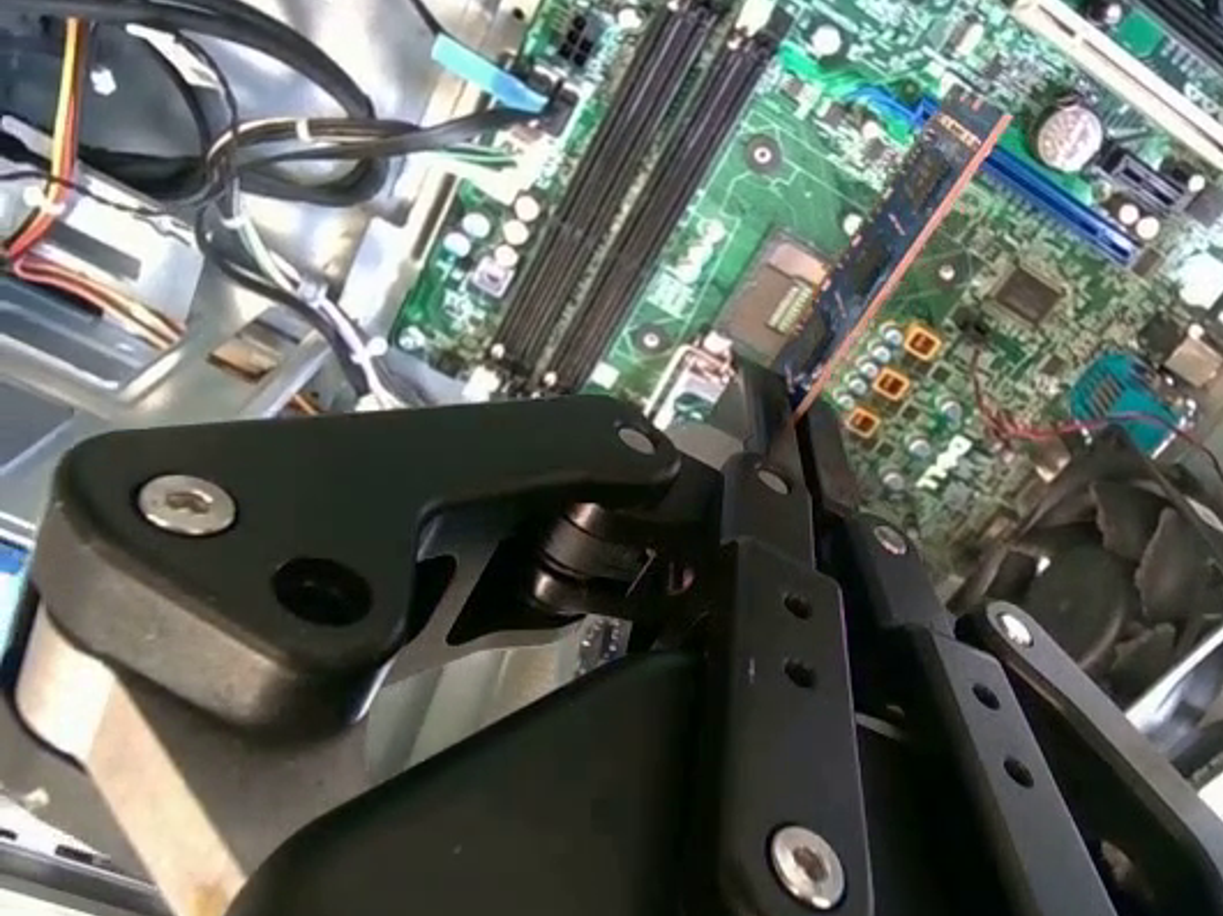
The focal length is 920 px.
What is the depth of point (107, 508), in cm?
6.5
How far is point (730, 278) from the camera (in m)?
0.316
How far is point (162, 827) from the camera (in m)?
0.063
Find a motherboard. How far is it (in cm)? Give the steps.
Pixel: (1078, 130)
Edges: (525, 45), (1214, 298)
Size in the image = sqrt((1214 - 525)**2 + (298 - 45)**2) = 734 px
True size ~ 24.7 cm
Depth = focal length * true size / size in the image = 920 * 24.7 / 734 = 31.0 cm
